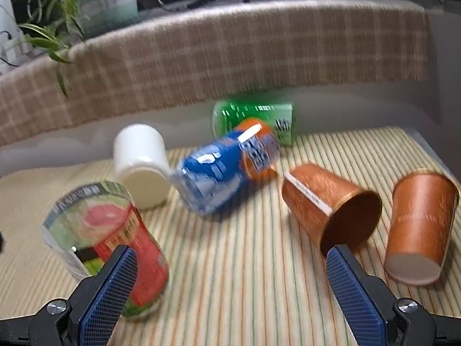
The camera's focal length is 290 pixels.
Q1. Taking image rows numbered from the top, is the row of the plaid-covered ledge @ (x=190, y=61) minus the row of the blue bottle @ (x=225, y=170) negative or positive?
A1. negative

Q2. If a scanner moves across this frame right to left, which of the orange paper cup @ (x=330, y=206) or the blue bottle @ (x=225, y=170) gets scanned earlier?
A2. the orange paper cup

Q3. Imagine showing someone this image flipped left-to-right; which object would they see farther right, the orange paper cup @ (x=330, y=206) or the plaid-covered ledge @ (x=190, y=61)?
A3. the plaid-covered ledge

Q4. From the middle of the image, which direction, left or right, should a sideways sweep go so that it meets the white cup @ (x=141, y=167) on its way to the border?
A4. left

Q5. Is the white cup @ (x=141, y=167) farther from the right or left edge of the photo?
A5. right

